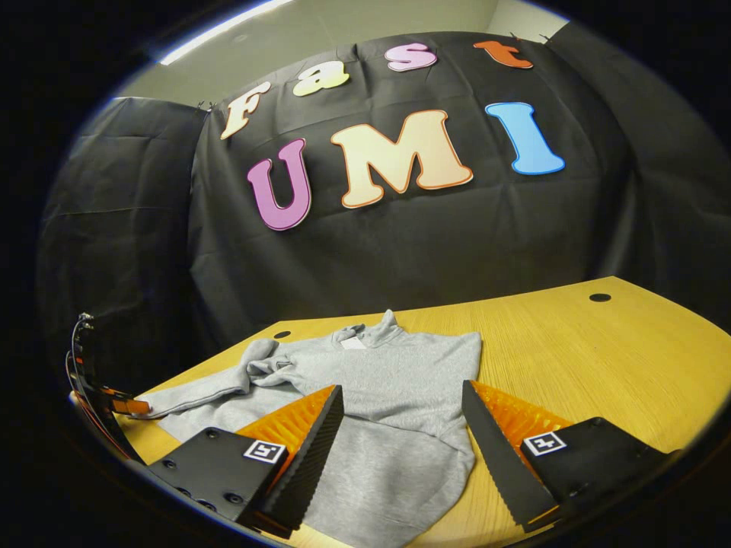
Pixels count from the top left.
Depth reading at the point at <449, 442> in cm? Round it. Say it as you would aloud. eighteen centimetres
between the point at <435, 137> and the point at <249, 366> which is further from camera the point at <435, 137>
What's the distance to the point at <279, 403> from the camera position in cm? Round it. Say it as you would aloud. thirty-one centimetres
